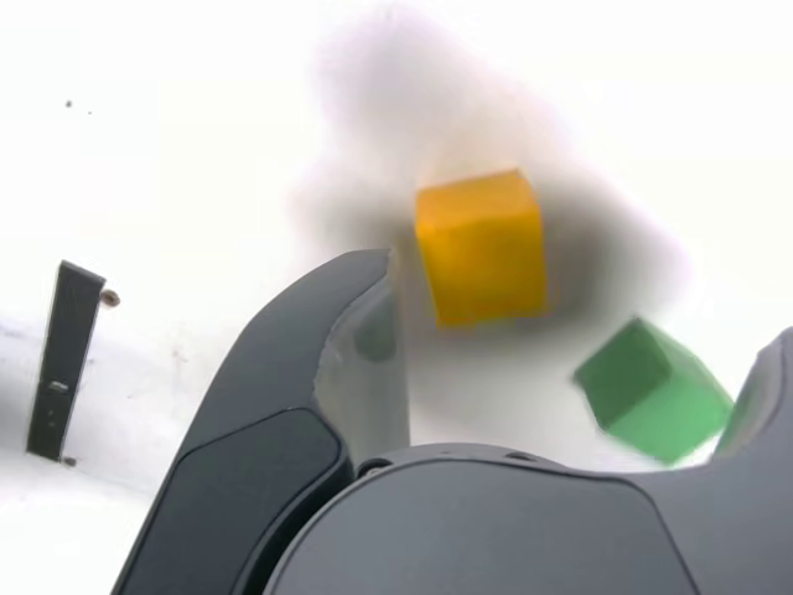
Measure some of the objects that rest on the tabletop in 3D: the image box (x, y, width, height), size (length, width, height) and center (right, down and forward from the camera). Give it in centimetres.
- orange cube: [415, 170, 133, 156], [4.0, 3.9, 4.2], [3.1, -2.0, 17.9] cm
- green cube: [575, 319, 157, 145], [4.1, 4.1, 4.1], [11.2, 3.8, 21.3] cm

